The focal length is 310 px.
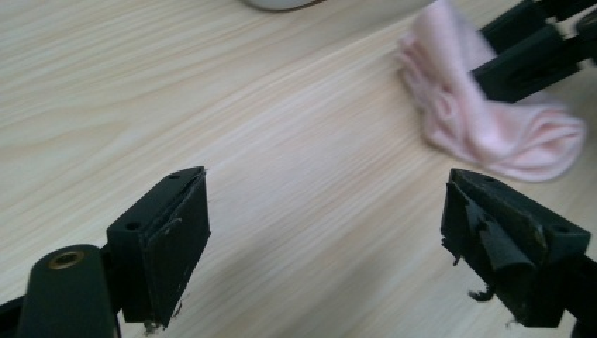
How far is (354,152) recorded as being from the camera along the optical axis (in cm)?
14.8

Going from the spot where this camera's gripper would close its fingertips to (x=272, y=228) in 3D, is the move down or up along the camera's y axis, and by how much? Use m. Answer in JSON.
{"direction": "down", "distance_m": 0.018}

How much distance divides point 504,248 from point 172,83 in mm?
159

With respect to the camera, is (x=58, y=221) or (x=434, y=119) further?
(x=434, y=119)

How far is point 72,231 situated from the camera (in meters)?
0.118

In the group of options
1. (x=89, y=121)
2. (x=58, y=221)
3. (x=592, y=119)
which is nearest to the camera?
(x=58, y=221)

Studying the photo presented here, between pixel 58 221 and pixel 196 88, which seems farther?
pixel 196 88

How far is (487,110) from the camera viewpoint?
0.139 m

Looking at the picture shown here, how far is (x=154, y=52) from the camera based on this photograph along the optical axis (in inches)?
6.75

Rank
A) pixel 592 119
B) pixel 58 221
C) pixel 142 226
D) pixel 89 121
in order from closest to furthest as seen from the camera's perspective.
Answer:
1. pixel 142 226
2. pixel 58 221
3. pixel 89 121
4. pixel 592 119

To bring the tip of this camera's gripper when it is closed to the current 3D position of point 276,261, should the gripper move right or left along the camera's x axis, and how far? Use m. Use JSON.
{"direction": "left", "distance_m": 0.019}

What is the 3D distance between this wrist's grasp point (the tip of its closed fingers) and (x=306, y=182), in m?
0.025

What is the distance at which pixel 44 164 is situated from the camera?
131mm

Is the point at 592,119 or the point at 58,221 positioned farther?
the point at 592,119

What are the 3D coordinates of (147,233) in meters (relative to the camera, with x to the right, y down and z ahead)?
(-0.031, 0.013, 0.063)

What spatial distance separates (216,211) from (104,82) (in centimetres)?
9.6

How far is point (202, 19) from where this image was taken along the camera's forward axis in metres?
0.190

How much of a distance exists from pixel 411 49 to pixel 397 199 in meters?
0.084

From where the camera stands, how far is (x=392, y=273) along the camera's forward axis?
119 mm

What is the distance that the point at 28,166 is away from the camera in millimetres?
130

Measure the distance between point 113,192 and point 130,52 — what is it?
0.088 meters

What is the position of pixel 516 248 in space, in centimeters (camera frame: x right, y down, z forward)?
(4.8, 1.7, 6.6)

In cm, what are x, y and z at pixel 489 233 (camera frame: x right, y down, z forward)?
(4.5, 1.5, 7.2)

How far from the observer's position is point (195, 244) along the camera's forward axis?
3.37 inches

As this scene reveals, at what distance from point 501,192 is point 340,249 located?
0.064 metres

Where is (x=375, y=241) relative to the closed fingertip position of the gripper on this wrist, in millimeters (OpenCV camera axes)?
(21, 23, 13)

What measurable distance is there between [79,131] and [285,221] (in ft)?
0.345
